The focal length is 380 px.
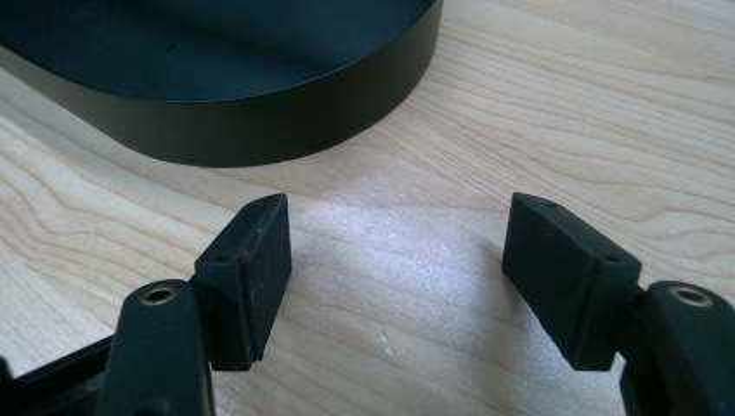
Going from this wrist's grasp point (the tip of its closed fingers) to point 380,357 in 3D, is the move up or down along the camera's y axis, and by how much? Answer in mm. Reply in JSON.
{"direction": "down", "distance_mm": 28}

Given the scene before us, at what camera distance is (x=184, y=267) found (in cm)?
10.4

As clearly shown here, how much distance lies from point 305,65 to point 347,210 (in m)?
0.062

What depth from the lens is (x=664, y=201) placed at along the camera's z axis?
113mm

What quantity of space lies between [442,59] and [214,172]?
93 millimetres

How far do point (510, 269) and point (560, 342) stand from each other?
1.06 inches

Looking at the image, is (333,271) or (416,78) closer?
(333,271)

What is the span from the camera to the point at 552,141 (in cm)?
12.4

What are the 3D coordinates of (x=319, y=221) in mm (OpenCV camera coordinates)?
(-13, 3, 110)

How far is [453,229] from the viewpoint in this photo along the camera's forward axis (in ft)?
0.357

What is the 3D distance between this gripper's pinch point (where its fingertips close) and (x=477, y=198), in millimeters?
27

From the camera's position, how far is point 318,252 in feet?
0.347

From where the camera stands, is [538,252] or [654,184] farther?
[654,184]

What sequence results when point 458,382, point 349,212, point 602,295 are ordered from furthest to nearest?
point 349,212
point 458,382
point 602,295

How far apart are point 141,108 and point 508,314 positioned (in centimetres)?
11.0

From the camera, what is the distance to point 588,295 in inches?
2.56

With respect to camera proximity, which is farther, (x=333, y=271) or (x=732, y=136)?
(x=732, y=136)

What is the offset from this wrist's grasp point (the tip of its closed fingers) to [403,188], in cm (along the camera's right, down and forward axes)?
(0.2, -1.5, 0.3)

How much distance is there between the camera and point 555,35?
15.0 cm

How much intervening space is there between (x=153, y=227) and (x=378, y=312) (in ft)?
0.231

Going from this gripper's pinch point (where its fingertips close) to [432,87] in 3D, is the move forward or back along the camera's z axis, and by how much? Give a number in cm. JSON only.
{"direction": "forward", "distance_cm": 2.4}

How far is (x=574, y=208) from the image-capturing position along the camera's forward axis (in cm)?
11.2

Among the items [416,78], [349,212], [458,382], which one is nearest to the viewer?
[458,382]

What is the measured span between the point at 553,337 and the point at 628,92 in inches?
4.23

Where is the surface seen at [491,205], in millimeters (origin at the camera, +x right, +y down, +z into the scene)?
(38, -1, 113)

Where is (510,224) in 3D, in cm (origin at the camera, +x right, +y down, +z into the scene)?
(3.4, 0.4, 8.9)

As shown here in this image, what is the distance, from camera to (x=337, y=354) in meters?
0.093
